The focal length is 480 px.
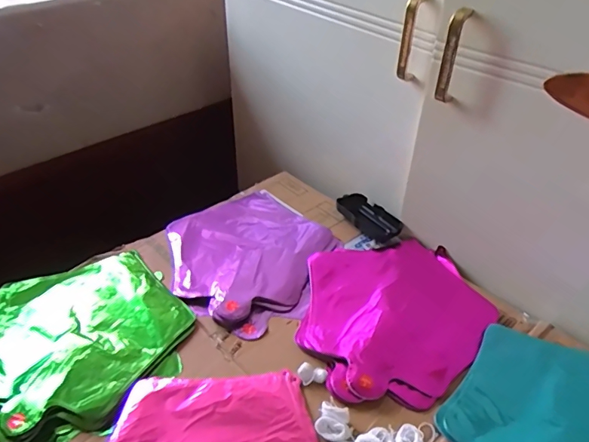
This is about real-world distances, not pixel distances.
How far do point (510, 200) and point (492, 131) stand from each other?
101mm

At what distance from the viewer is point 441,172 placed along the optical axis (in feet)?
2.108

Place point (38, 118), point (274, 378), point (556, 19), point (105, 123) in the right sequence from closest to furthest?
point (274, 378)
point (556, 19)
point (38, 118)
point (105, 123)

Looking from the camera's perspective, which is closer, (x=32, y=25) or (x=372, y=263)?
(x=372, y=263)

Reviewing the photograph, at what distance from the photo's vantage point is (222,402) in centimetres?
49.6

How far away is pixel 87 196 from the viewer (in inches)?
42.55

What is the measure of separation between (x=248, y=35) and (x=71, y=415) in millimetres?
777

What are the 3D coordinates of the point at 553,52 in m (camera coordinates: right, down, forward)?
(0.321, -0.208, 0.608)

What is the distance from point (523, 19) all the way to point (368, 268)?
358mm

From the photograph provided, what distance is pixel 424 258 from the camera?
689mm

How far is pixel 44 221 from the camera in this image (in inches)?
41.32

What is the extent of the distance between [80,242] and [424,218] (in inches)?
33.09

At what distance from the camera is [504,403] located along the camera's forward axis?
20.03 inches

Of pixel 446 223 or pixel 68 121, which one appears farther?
pixel 68 121

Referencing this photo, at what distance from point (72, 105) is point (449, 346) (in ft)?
2.823

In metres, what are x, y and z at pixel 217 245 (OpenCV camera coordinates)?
(-0.113, 0.036, 0.694)

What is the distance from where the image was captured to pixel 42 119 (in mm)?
956

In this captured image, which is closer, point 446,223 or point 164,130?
point 446,223

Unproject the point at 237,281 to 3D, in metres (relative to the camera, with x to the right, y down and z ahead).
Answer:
(-0.075, 0.081, 0.629)

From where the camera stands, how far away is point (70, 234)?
110.9 centimetres

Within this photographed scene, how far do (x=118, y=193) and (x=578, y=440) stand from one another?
1.000 m

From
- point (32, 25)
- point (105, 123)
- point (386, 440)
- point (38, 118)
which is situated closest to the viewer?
point (386, 440)

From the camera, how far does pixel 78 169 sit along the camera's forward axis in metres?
1.027
